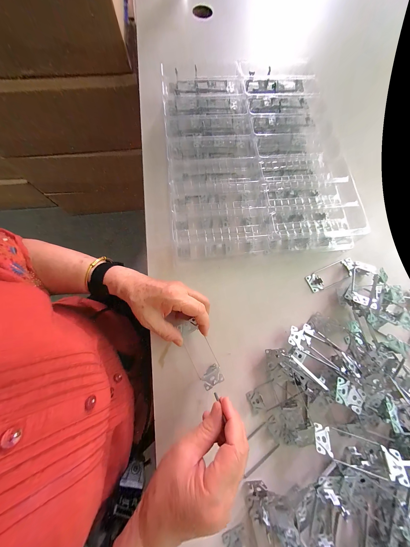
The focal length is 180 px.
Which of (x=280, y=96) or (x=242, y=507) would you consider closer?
(x=242, y=507)

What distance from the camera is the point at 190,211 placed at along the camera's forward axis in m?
0.381

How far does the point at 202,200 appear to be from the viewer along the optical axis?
37.4 cm

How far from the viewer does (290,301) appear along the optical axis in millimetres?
335

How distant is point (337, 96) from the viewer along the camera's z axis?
3.483 feet

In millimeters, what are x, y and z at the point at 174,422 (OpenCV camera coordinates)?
(-45, 225, 263)

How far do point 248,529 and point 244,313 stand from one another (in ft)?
0.965

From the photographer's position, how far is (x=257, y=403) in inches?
11.15

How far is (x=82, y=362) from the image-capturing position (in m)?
0.188

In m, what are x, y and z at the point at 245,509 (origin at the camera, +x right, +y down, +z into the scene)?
(0.058, 0.337, 0.250)

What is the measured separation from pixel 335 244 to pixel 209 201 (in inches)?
10.01

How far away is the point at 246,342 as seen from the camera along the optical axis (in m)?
0.310

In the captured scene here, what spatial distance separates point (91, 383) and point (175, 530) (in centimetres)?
15.3

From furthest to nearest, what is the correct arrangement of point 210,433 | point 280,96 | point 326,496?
point 280,96 > point 326,496 > point 210,433

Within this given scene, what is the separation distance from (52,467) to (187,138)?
470 millimetres

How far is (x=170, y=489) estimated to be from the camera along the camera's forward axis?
0.547ft

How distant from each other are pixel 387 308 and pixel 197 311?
357 mm

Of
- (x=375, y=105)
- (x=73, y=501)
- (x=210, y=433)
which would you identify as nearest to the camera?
(x=73, y=501)

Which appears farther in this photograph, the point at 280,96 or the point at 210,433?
the point at 280,96

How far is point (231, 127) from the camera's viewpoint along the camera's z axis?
37.6 cm

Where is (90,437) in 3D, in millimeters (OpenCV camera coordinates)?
(-115, 165, 176)

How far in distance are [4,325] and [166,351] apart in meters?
0.207

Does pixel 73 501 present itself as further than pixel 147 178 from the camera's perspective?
No
